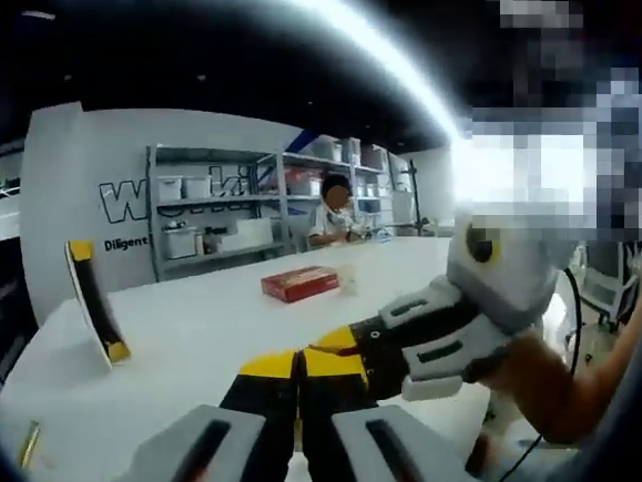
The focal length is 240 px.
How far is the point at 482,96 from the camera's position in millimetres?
2507

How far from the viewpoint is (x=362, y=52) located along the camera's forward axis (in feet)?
6.628

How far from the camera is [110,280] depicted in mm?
1775

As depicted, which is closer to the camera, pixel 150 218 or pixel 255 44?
pixel 255 44

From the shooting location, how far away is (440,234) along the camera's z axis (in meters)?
2.948

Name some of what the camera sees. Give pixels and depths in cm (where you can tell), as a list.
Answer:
- person (334, 213)
- white table (180, 340): 43.7 cm
- red box (299, 283): 69.2 cm

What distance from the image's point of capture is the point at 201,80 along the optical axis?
2.053 metres

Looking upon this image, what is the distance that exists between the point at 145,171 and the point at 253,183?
1.640 meters

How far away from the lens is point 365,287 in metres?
0.763

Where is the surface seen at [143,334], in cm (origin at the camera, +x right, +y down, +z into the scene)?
(-45.7, 24.3, 44.4)

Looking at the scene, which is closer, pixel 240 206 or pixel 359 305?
pixel 359 305

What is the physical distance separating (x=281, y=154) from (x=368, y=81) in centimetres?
162.3

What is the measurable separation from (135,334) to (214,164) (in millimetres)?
2920

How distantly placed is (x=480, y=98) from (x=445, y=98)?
2.139 ft

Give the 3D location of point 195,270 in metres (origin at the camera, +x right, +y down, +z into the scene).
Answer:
(-1.375, 0.329, 2.311)

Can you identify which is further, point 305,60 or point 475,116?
point 475,116

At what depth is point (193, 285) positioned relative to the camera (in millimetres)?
921

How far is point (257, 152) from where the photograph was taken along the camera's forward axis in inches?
105.57
